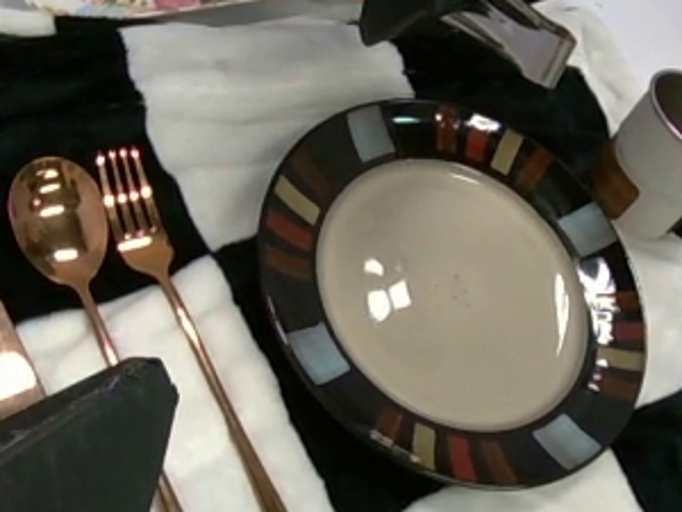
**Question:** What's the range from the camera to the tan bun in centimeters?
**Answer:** No tan bun in view

**Question:** Can you tell how far the cup is from the camera in centimeters?
**Answer:** 48 cm

**Question:** Along the viewing direction, how far away is the dark-rimmed plate at pixel x=601, y=335 in centimeters?
**Answer:** 48 cm

